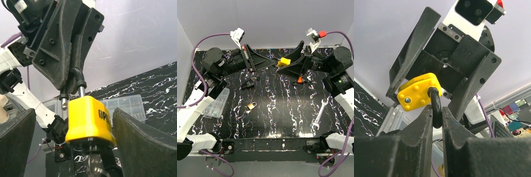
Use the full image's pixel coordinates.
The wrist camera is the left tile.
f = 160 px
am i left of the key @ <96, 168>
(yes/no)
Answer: yes
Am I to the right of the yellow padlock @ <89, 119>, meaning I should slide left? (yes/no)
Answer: no
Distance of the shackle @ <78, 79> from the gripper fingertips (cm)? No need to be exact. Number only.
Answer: 3
